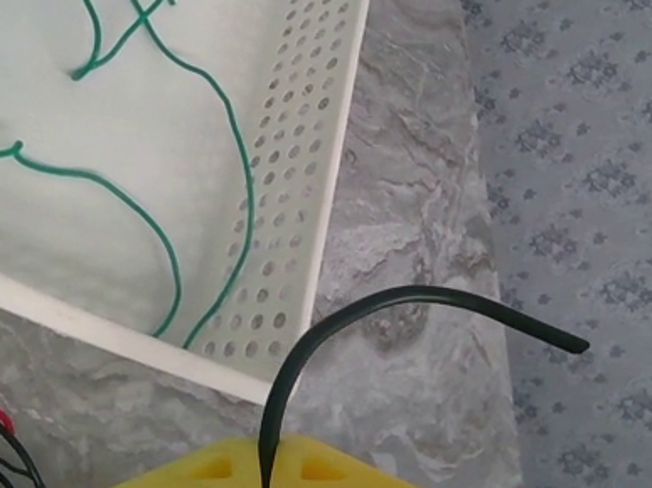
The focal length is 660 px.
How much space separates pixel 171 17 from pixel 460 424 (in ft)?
1.363

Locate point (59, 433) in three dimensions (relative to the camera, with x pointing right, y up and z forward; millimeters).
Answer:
(-126, -90, 302)

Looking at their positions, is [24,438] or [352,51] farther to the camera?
[352,51]

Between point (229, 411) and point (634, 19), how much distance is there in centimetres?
57.3

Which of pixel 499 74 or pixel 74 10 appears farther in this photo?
pixel 499 74

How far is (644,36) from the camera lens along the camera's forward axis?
68.3 cm

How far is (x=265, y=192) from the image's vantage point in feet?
1.244

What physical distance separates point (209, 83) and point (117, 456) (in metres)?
0.222

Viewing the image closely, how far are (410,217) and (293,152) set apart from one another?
0.696ft

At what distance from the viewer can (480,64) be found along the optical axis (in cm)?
78.9

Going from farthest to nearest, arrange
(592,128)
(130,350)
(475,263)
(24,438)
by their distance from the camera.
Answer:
(592,128)
(475,263)
(24,438)
(130,350)

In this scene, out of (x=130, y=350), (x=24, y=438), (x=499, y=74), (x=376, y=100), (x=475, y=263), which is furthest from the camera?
(x=499, y=74)

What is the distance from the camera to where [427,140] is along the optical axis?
615 millimetres

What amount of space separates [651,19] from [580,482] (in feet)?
1.559

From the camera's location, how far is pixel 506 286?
0.771 m

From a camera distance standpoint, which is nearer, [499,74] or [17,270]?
[17,270]

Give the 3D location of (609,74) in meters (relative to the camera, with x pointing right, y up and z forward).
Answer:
(0.288, 0.174, 0.704)

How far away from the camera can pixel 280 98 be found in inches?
16.10

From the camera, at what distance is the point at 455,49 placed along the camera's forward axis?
2.260 feet

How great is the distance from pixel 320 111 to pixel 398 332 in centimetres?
22.1

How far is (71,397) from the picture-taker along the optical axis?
309mm

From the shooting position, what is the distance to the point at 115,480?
12.67 inches

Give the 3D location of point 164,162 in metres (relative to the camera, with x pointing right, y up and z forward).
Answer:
(-0.091, 0.046, 0.366)
